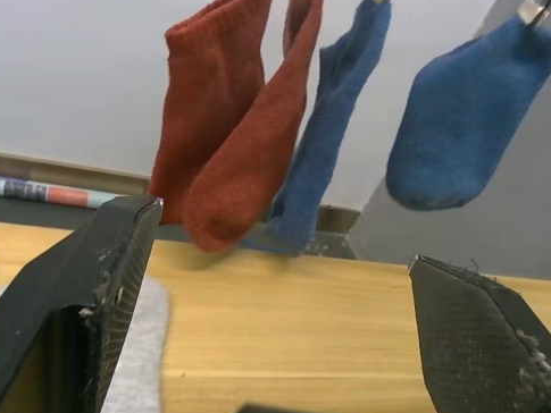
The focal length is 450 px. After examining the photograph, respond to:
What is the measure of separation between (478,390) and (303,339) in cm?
19.6

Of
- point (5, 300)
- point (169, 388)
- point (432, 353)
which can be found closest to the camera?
point (5, 300)

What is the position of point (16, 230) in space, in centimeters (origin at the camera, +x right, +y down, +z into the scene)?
(-16.8, 1.6, 28.3)

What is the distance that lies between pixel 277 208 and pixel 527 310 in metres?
0.251

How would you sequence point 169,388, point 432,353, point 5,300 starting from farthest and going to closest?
point 169,388 → point 432,353 → point 5,300

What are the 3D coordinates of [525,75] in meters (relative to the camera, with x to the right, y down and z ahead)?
(0.168, -0.088, 0.309)

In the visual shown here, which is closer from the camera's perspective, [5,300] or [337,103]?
[5,300]

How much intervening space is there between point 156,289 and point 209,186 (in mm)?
70

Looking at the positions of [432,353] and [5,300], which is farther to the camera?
[432,353]

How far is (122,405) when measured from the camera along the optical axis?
0.686 ft

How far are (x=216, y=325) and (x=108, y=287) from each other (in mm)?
210

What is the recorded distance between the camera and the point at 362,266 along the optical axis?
31.8cm

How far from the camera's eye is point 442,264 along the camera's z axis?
0.097 meters

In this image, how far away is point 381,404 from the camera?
240mm

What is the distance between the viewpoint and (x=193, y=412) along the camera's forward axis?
222 millimetres

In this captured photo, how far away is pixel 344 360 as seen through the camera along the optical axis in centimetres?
25.8

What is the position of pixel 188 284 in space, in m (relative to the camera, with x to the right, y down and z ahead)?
(-0.057, 0.050, 0.286)

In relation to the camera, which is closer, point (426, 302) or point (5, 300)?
point (5, 300)

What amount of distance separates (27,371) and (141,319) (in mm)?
204

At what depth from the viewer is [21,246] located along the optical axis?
27.4 cm

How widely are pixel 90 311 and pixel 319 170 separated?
25.4 cm

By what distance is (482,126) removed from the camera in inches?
13.17

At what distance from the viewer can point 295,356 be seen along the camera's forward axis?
0.840 ft
